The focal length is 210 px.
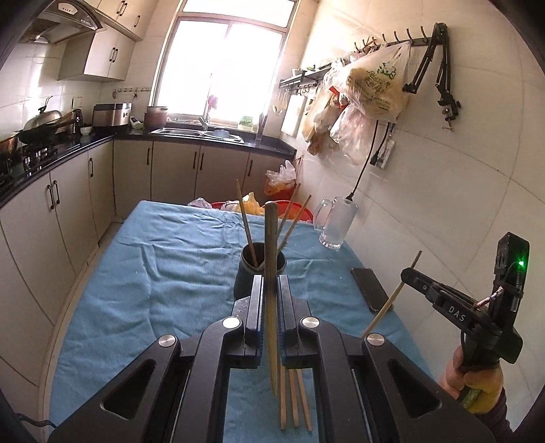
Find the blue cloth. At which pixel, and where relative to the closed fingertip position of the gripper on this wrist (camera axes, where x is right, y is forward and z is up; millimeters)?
(164,273), offset (-216, 246, -58)

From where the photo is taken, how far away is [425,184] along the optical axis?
0.502 metres

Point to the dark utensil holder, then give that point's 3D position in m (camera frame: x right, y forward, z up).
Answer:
(244, 273), at (-0.045, 0.344, -0.077)

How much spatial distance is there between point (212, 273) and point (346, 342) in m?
0.389

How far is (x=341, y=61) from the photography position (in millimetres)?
700

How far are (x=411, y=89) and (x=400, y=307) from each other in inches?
28.22

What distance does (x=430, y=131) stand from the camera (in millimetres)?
462

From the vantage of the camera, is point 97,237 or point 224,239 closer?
point 224,239

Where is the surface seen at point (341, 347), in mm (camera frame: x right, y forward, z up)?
(24, 61, -42)

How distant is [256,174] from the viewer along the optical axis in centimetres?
155.5

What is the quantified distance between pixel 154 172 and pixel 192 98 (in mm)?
898

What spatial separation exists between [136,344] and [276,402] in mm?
225

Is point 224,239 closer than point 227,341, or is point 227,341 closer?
point 227,341

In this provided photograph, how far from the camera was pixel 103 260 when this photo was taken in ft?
1.104

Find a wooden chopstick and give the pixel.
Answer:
(271,239)

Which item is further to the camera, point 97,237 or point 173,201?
point 173,201

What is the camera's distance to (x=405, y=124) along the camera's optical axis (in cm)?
56.4

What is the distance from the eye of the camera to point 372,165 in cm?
71.9

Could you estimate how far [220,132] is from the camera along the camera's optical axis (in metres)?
1.516

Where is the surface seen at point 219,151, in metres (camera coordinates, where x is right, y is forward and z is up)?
(-0.371, 1.406, 0.542)
